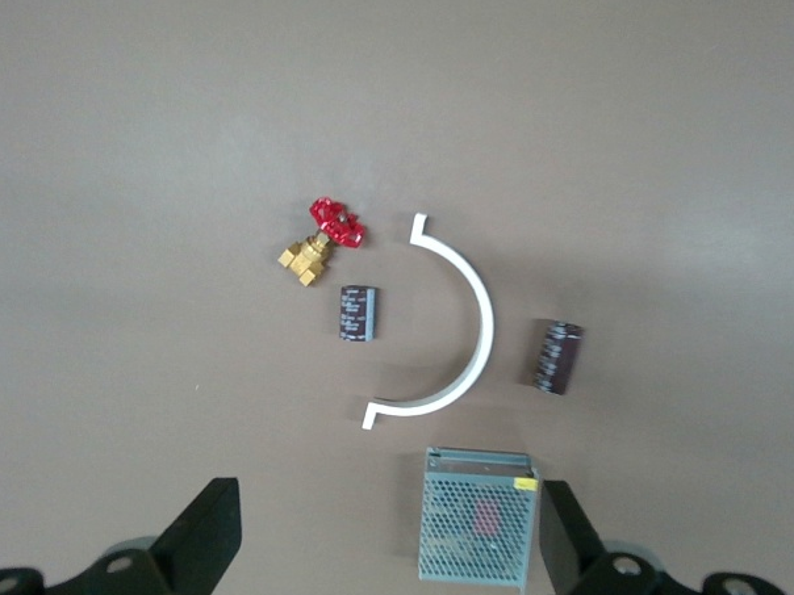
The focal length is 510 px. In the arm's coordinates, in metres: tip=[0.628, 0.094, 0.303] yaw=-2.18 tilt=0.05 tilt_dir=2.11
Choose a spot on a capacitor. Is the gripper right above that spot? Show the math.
Capacitor: at (556, 356)
Spot straight below the gripper: (417, 339)
Error right in the image ≈ 0.120 m
Error up in the image ≈ -0.011 m
Image right, in the arm's axes = (cos(yaw), sin(yaw)) = (cos(-2.18), sin(-2.18)) = (-0.572, -0.820)
Image up, in the arm's axes = (-sin(yaw), cos(yaw)) = (0.820, -0.572)
Move = error right × image right + error up × image up = 0.120 × (-0.572, -0.820) + (-0.011) × (0.820, -0.572) = (-0.078, -0.092) m
Goal = tip + move = (0.628, 0.094) + (-0.078, -0.092) = (0.550, 0.002) m
Length of the move = √((-0.078)² + (-0.092)²) = 0.121 m
Lined up (within 0.02 m)? 0.121 ≥ 0.02, so no
